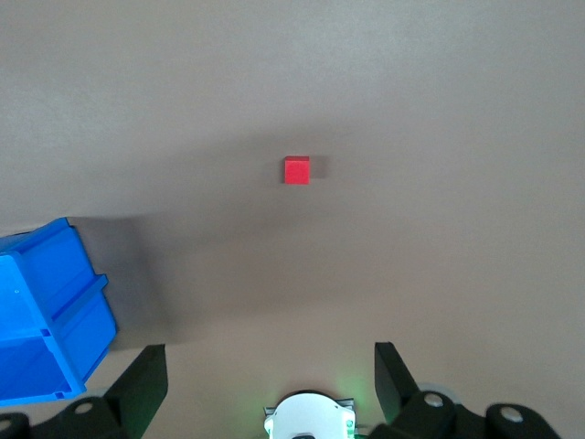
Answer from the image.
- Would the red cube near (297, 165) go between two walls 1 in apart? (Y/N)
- N.
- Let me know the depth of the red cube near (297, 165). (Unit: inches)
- 20.2 in.
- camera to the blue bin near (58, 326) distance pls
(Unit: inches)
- 20.0 in.
